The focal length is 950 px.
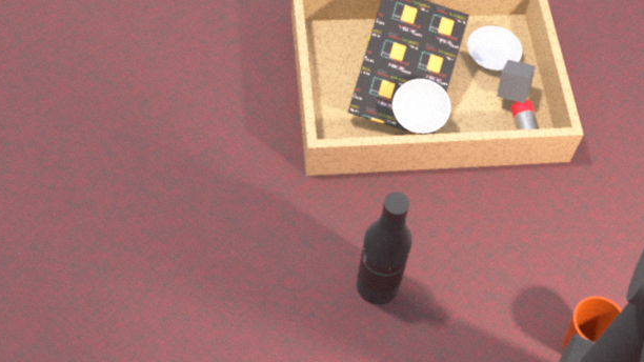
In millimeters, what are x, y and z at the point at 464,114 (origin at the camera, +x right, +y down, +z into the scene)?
(220, -103, 1461)

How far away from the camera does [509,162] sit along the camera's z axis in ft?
4.644

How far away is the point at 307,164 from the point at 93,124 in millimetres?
325

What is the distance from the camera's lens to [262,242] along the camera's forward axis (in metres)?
1.338

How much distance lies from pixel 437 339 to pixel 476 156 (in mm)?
283

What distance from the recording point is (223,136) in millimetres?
1424

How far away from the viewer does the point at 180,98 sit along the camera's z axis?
145.4cm

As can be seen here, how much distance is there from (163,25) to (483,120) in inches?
20.68

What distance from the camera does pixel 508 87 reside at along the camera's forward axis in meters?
1.427

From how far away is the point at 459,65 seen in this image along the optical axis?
4.949 ft

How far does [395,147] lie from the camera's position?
135.1 centimetres

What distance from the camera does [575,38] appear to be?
1553mm

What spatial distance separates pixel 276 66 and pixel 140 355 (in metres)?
0.498

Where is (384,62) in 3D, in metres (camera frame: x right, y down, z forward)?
(0.093, -0.176, 1.411)
